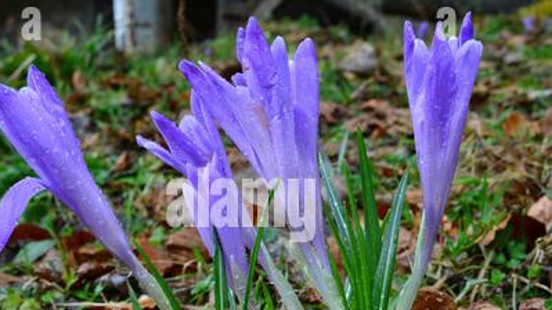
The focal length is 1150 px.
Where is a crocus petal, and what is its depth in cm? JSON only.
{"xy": [282, 114], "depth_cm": 39.5}
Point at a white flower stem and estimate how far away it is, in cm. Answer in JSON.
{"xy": [407, 294], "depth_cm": 40.5}
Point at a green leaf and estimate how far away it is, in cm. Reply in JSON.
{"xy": [388, 262], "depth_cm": 40.7}
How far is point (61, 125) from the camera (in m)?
0.388
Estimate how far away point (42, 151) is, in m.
0.382
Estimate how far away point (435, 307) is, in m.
0.453
